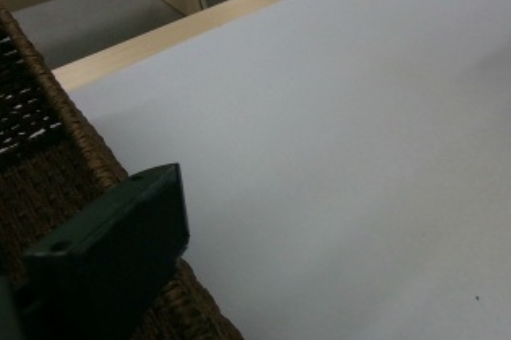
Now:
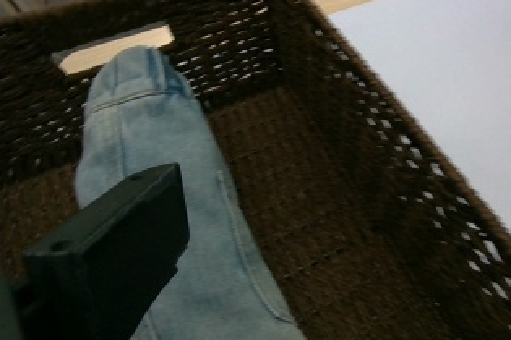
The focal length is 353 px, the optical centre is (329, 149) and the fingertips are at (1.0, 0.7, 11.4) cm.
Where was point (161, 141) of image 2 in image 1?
out of view
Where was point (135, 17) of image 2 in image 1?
out of view
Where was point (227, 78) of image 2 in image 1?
[12, 138]
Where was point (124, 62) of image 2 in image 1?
out of view
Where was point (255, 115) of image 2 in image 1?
[45, 169]
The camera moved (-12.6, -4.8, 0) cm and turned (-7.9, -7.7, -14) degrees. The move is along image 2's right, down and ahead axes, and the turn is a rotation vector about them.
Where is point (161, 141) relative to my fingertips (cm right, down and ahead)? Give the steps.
Match in image 1: out of view, so can't triangulate
Estimated depth ≈ 23.1 cm
Right of the camera = (x - centre x) × depth / focal length = (161 - 329) × 23.1 / 353 = -11.0 cm
Down from the camera = (y - centre y) × depth / focal length = (141 - 149) × 23.1 / 353 = -0.5 cm
From the fingertips = (right, down, depth) - fingertips = (-11.0, -0.5, 23.1) - (1.0, 0.7, 11.4) = (-12.0, -1.2, 11.7) cm
Between the fingers? no
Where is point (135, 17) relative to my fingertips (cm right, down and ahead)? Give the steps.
Match in image 1: out of view, so can't triangulate
Estimated depth ≈ 24.6 cm
Right of the camera ≈ -13.6 cm
Down from the camera ≈ -9.4 cm
From the fingertips = (right, down, depth) - fingertips = (-13.6, -9.4, 24.6) - (1.0, 0.7, 11.4) = (-14.6, -10.1, 13.2) cm
Between the fingers? no
